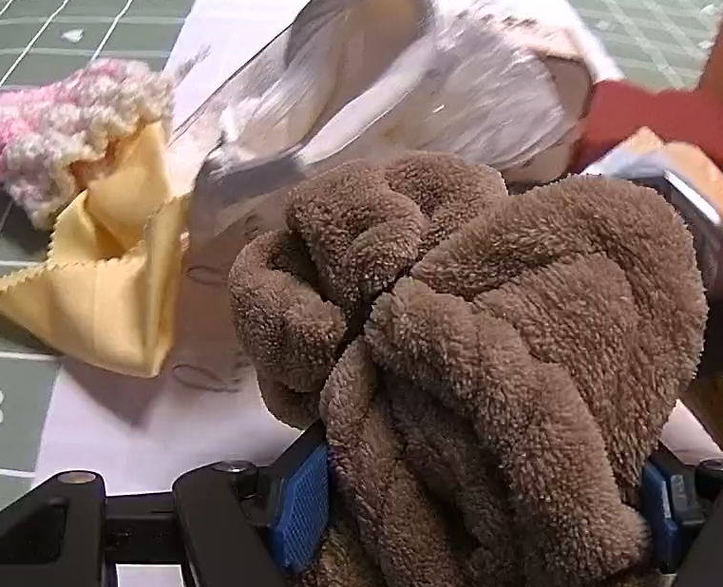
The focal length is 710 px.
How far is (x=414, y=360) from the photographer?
0.121 meters

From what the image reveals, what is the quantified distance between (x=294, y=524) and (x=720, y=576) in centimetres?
6.2

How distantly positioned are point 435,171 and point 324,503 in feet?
0.231

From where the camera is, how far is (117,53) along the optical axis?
1.316 ft

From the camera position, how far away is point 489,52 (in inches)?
8.81

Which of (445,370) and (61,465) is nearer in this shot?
(445,370)

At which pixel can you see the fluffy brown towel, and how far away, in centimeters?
(480, 353), 11.6 centimeters

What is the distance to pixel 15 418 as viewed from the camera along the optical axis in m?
0.215

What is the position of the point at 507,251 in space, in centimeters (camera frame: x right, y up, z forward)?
(2.6, 0.8, 12.7)

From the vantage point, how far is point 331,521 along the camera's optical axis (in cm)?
12.7

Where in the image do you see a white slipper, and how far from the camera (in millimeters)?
[346, 70], 213 millimeters

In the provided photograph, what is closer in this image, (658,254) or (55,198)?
(658,254)

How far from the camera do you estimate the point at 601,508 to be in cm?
10.2

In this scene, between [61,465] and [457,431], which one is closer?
[457,431]

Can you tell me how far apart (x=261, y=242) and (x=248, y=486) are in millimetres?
62

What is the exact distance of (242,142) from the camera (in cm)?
20.3

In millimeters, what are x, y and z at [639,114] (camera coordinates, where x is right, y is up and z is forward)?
(142, 93, 339)

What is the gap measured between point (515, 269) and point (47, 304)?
17.7cm

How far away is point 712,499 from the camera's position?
97mm

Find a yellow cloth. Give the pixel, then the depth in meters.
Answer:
(109, 269), 0.236 meters
